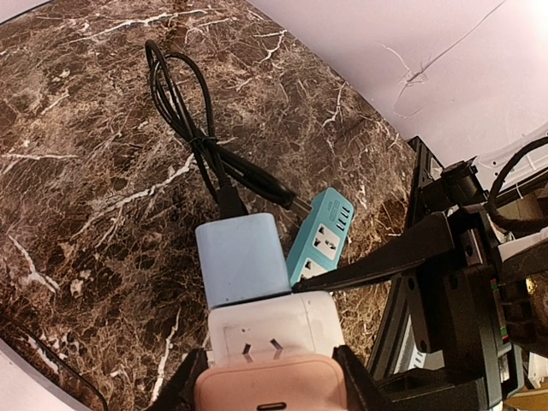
Measure how much further back point (344, 23) is relative to the blue adapter at (242, 259). [centimeters]
42.0 cm
Which one is more distant from the lens: point (331, 201) or point (211, 263)?
Point (331, 201)
Estimate depth: point (299, 183). [centimeters]
39.3 cm
What is the depth value of point (15, 186), in centimeters?
21.2 cm
Does point (488, 72) appear closer to the camera than point (274, 267) in this picture? Return a boolean.
False
